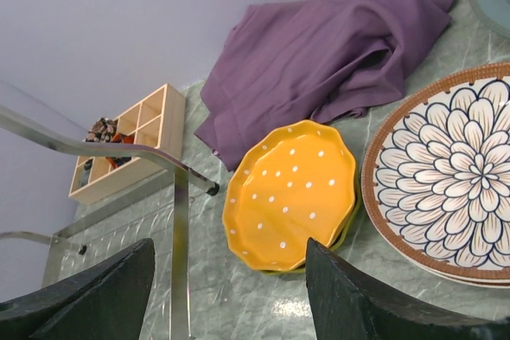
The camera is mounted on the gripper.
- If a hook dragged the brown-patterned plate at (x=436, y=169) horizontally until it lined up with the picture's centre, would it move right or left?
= left
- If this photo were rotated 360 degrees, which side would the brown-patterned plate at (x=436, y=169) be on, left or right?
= right
